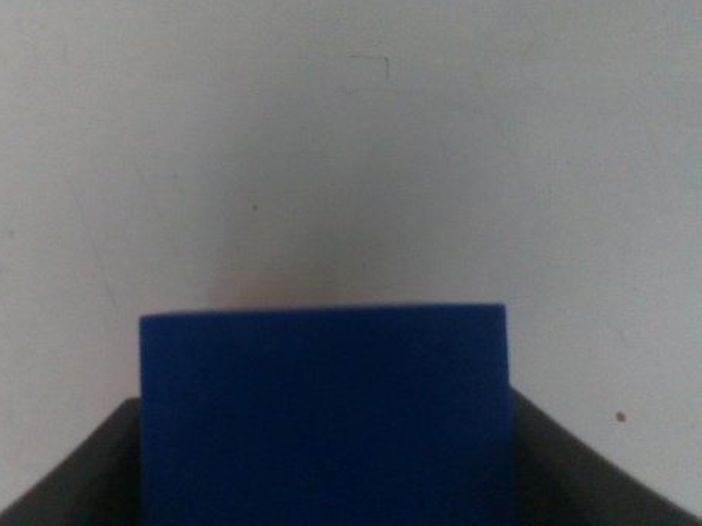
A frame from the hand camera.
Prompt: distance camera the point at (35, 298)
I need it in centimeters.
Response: 22.6 centimeters

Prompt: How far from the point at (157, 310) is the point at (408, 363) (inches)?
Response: 5.9 inches

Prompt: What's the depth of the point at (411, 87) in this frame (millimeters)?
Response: 260 millimeters

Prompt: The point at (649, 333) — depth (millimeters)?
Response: 269 millimeters

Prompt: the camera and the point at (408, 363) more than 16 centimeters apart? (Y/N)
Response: N

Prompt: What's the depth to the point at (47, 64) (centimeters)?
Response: 23.4 centimeters

